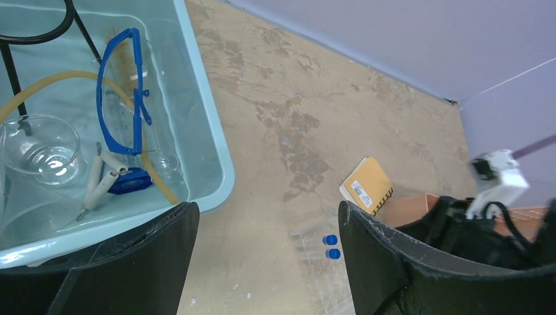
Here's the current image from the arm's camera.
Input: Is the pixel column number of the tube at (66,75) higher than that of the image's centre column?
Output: no
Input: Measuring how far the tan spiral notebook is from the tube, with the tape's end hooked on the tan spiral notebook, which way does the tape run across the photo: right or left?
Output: left
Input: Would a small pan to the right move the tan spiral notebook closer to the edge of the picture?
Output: no
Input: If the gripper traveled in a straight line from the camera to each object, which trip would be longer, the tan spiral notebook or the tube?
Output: the tan spiral notebook
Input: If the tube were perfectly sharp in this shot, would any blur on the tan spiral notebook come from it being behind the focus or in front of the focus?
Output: behind the focus
